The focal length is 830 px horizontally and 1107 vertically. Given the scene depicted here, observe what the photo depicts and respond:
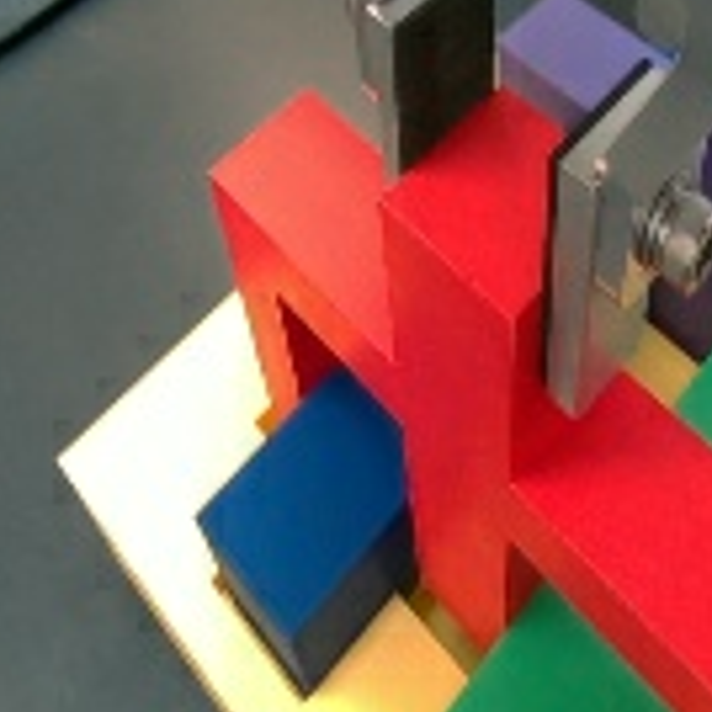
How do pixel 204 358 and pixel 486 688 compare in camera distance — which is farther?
pixel 204 358

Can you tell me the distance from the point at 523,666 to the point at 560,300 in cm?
7.7

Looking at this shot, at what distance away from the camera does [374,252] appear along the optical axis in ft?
0.607

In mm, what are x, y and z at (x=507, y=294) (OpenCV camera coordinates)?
(24, -7, 129)

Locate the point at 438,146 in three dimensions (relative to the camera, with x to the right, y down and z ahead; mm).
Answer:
(15, -27, 148)

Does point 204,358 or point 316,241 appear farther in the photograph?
point 204,358

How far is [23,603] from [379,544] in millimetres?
158

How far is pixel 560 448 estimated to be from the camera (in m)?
0.153

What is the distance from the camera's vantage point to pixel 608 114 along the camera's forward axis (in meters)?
0.117

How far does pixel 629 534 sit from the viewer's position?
0.143 metres

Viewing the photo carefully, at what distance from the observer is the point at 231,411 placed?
0.841 feet

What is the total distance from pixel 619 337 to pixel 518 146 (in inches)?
1.26

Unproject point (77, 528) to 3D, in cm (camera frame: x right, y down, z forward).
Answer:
(-9.9, 4.7, 30.9)

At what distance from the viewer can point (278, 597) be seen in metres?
0.194

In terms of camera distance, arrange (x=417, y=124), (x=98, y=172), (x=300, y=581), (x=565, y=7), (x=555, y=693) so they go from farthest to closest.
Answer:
1. (x=98, y=172)
2. (x=565, y=7)
3. (x=300, y=581)
4. (x=555, y=693)
5. (x=417, y=124)

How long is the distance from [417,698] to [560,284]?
110mm

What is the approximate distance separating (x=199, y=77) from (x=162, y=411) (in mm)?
199

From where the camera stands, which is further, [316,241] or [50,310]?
[50,310]

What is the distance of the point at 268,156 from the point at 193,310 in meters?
0.157

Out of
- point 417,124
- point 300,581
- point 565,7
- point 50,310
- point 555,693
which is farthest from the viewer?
point 50,310

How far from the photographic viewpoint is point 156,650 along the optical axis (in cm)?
28.2

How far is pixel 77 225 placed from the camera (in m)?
0.384

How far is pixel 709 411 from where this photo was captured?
0.200 metres
